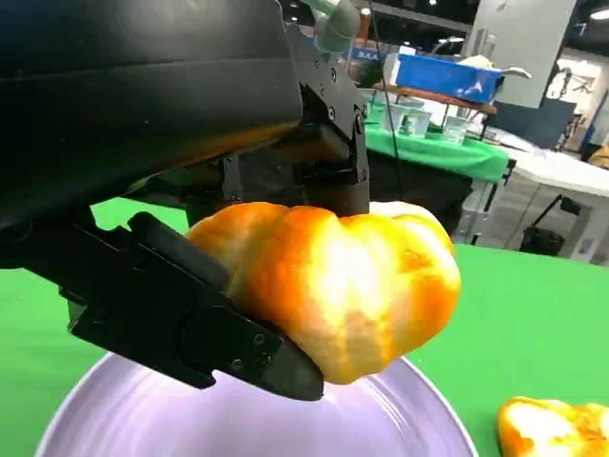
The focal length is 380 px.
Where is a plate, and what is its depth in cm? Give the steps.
Pixel: (142, 423)
Edges: (62, 405), (449, 405)
Span in pixels = 449 - 62 = 387 px
Physical span ≈ 18.5 cm
Distance from the camera = focal length * physical span / span in pixels = 380 * 18.5 / 387 = 18.2 cm
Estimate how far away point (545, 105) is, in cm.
137.5
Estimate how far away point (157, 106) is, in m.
0.06
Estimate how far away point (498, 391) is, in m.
0.26
